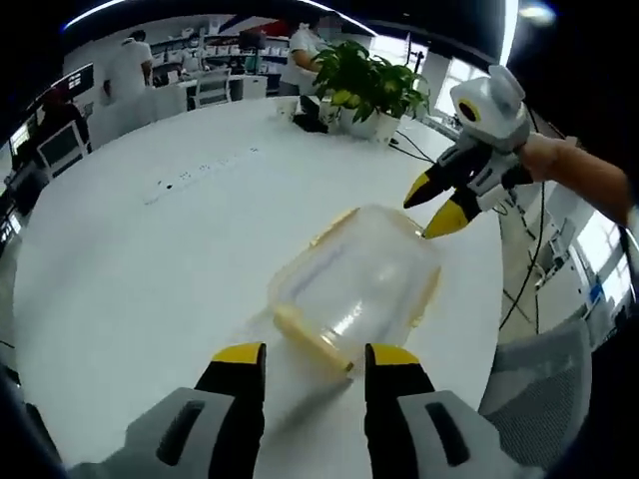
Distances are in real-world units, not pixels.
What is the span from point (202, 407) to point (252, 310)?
15.8cm

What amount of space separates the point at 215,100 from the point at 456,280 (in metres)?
3.258

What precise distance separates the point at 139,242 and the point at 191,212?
9.3 centimetres

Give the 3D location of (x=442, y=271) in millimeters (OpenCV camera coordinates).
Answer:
(200, 39, 290)

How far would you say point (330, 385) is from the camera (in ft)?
0.543

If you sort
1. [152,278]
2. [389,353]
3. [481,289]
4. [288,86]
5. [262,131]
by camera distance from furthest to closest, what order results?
1. [288,86]
2. [262,131]
3. [481,289]
4. [152,278]
5. [389,353]

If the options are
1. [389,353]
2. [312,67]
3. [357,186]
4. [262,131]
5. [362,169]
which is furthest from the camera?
[312,67]

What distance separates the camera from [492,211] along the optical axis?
1.753ft

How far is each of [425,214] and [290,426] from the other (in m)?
0.418

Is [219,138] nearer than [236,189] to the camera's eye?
No

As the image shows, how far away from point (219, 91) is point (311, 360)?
10.689ft

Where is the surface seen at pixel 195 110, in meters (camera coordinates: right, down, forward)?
(-0.518, -0.584, 0.650)

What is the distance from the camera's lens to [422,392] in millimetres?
55

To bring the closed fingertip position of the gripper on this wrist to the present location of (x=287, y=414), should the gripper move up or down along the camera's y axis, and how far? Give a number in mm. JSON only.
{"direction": "down", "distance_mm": 95}

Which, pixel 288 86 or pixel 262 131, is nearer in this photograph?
pixel 262 131

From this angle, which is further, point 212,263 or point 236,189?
point 236,189

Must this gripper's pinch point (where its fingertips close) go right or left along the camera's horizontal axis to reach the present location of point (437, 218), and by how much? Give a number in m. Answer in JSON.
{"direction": "right", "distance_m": 0.117}

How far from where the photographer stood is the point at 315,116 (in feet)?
2.080

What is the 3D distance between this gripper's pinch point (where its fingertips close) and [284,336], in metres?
0.080

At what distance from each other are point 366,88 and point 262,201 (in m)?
0.458

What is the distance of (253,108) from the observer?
69.8 centimetres

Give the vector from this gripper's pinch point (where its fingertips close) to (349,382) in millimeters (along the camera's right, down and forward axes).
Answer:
(34, 79, 45)

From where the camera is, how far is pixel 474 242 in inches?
14.53

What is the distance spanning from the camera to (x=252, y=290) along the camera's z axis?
0.215m

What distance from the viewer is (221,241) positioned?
248 mm

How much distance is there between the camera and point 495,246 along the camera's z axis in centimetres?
38.8

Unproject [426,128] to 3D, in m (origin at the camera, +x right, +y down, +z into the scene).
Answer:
(0.840, -0.906, 1.263)
